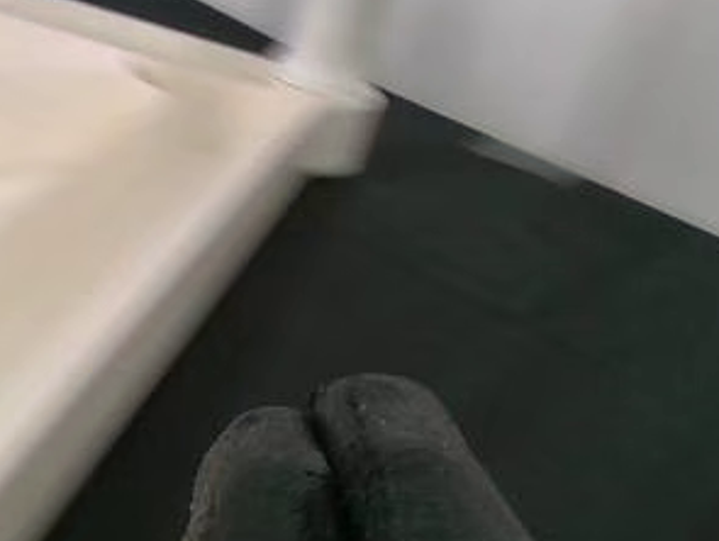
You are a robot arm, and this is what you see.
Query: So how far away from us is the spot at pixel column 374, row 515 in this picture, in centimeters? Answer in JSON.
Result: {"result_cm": 7.0}
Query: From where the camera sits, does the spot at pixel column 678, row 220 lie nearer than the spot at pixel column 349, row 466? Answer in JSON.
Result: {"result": false}
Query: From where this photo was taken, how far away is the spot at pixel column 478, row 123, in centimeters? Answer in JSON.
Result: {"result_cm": 59.1}
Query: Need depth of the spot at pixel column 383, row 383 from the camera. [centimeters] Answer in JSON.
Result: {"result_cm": 9.0}
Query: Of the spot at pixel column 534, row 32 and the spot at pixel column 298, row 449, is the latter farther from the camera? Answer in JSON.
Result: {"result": false}
